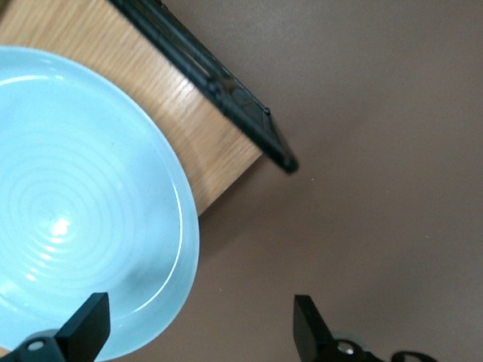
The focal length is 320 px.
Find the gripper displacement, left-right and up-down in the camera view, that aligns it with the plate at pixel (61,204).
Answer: Jog 3.5 inches left and 1.8 inches up.
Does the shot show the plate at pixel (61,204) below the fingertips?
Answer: No.
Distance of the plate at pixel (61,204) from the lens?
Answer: Looks like 7.4 inches.
